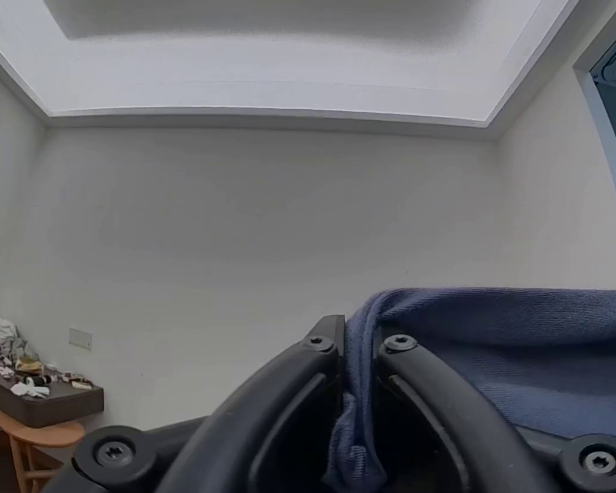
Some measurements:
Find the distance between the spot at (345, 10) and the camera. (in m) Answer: 1.313 m, roughly.
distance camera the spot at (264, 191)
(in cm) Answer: It's roughly 184.6 cm from the lens.
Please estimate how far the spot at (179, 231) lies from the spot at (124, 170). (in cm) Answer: It's about 58.3 cm.
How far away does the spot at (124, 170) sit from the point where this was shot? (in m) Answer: Looks like 1.909 m.
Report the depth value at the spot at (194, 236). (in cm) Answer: That's 180.1 cm.
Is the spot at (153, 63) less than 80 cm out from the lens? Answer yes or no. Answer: no
